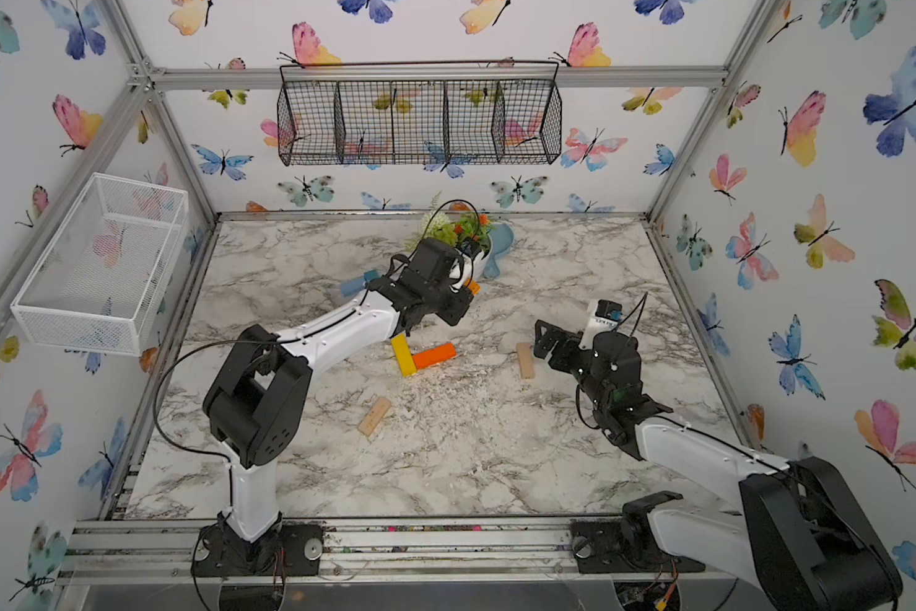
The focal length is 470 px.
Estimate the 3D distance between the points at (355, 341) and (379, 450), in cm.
36.8
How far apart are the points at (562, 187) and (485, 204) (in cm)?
20.0
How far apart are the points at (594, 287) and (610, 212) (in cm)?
29.0
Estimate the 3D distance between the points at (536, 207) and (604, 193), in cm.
17.3
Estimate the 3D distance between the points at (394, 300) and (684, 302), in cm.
81.7
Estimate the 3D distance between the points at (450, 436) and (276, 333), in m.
0.486
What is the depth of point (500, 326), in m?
1.031
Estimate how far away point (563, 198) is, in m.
1.239
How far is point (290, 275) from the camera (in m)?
1.121
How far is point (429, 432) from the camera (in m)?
0.879
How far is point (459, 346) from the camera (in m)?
0.996
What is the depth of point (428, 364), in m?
0.968
